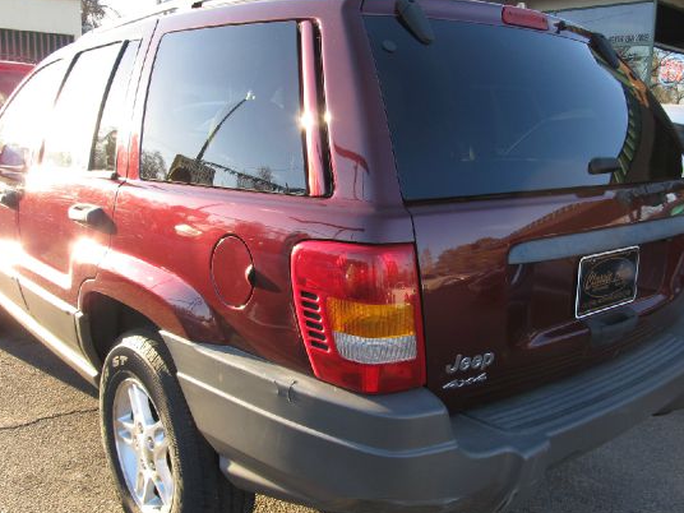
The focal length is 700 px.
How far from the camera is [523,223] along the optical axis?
6.76 feet

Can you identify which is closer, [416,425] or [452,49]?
[416,425]

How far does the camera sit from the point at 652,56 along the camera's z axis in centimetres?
1100

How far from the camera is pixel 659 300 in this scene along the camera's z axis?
103 inches

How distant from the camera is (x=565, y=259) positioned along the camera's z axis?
2.16 metres

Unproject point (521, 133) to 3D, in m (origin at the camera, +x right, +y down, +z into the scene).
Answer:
(0.59, -0.41, 2.32)

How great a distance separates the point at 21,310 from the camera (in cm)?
370

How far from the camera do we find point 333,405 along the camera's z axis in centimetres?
184

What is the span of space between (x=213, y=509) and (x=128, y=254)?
3.07ft

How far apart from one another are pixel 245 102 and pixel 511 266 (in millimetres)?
981

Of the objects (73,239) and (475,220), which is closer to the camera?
(475,220)

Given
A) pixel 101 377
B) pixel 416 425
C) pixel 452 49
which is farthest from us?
pixel 101 377

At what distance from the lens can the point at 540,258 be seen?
82.5 inches

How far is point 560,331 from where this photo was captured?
2206 millimetres

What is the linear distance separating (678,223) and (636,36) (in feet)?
31.2

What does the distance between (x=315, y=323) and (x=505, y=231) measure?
0.61 meters

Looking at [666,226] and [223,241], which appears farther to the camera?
[666,226]

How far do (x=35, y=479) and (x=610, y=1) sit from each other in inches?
432

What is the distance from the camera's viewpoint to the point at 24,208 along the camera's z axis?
3.38 m

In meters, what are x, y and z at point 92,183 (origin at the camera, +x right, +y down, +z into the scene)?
(-1.01, -0.30, 2.81)

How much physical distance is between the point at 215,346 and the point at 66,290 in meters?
1.16

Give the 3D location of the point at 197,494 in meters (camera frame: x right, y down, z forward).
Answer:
(-0.48, 0.78, 2.29)

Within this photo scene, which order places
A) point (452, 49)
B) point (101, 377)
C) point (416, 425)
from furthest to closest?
1. point (101, 377)
2. point (452, 49)
3. point (416, 425)
